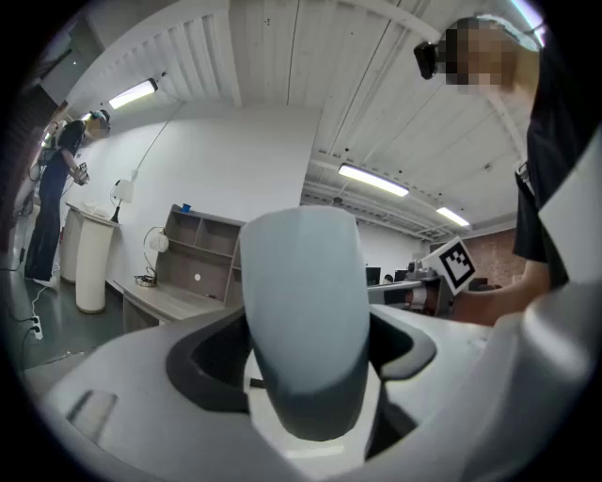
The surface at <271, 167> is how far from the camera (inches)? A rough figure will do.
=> 45 in
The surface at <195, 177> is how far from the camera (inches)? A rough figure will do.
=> 41 in
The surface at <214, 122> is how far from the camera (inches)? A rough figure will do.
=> 45 in
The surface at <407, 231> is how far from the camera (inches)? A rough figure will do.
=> 145 in
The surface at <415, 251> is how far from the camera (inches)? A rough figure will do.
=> 156 in
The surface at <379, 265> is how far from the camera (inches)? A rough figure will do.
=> 146 in
